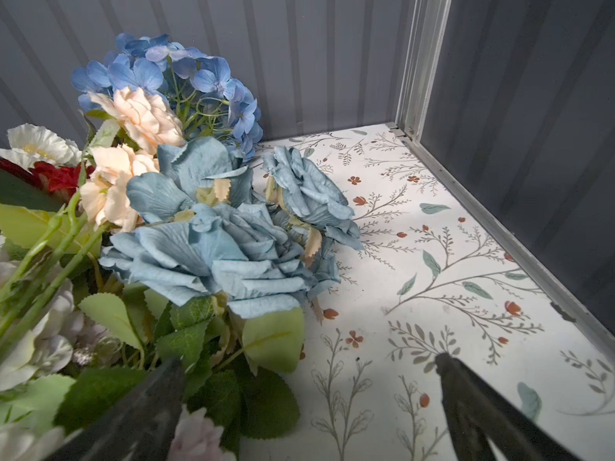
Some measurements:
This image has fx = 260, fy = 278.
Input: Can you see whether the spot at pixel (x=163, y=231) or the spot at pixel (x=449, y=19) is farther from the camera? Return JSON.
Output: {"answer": "spot at pixel (x=449, y=19)"}
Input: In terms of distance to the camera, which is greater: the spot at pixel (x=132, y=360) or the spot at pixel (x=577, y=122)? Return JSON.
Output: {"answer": "spot at pixel (x=577, y=122)"}
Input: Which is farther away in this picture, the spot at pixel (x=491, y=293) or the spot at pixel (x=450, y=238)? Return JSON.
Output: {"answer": "spot at pixel (x=450, y=238)"}
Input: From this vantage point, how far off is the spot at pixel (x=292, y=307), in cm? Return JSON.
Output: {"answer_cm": 13.0}
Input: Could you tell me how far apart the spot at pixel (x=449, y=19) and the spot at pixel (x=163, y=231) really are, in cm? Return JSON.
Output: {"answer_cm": 44.3}
